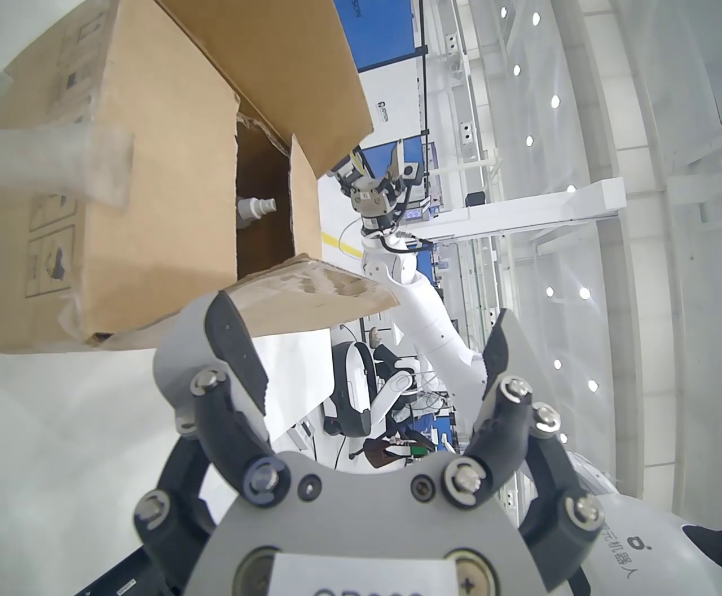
The z-distance from the camera to the point at [635, 140] is 5.19 m.
Between the point at [591, 331] and the point at [416, 388], the object deeper in the scene is the point at [591, 331].
Going straight from the point at [635, 140] to the point at [154, 53] covers 8.36 m.
Out of the point at [136, 480] and the point at [154, 53], the one further from the camera is the point at [136, 480].
Relative to the camera, the point at [126, 118] sits at a depth of 0.14 m.
The point at [432, 74] sits 6.72 m from the camera.
